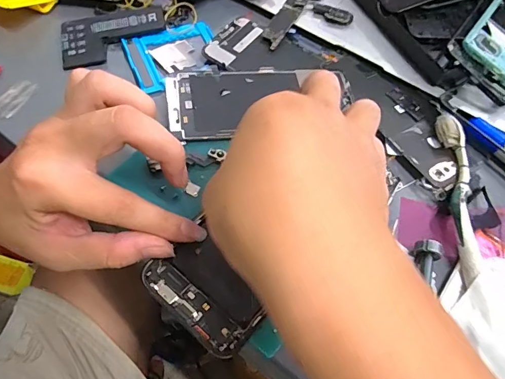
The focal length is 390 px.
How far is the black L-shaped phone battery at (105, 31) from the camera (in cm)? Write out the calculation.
Edge pixels: (60, 49), (165, 24)
Actual size ≈ 10.0 cm
Apparent size = √((165 − 60)² + (49 − 24)²) = 108 px
Depth = focal length × actual size ÷ apparent size = 390 × 10.0 ÷ 108 = 36.1 cm
